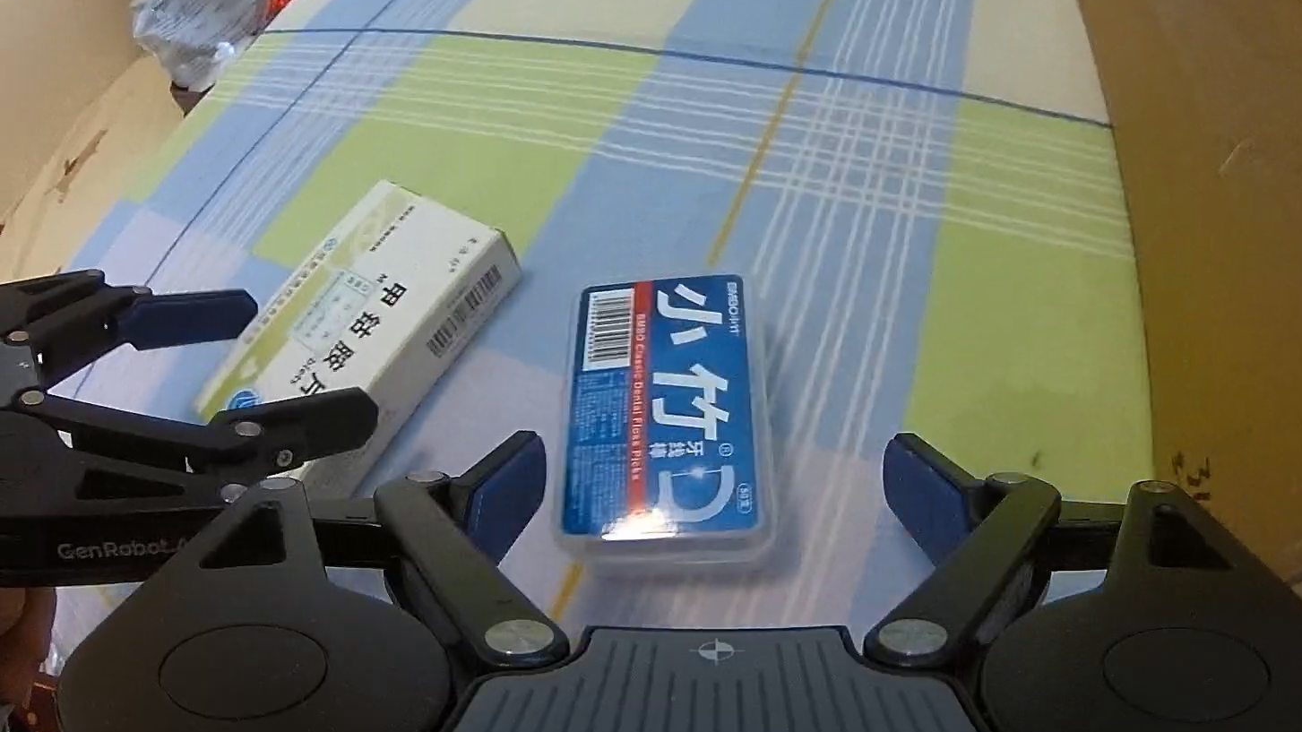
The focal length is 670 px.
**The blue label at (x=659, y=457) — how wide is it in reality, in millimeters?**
47 millimeters

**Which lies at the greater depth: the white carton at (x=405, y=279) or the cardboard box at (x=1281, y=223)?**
the white carton

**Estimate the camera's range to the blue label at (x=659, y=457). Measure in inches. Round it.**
6 inches

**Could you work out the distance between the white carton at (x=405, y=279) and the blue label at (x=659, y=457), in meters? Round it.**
0.11 meters

